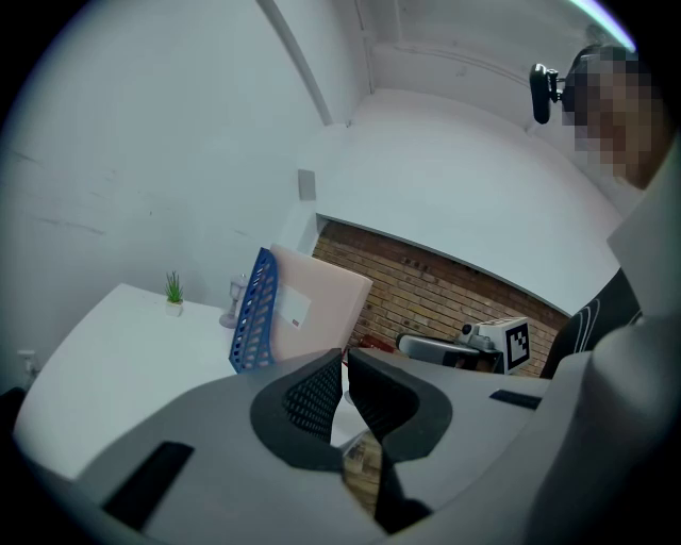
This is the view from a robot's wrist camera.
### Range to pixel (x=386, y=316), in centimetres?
About 106 cm.

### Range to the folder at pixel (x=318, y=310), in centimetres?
About 24 cm.

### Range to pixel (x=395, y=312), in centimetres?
About 105 cm.

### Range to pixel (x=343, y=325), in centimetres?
About 22 cm.

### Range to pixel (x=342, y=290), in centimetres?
About 23 cm.

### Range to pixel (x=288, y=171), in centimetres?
About 90 cm.

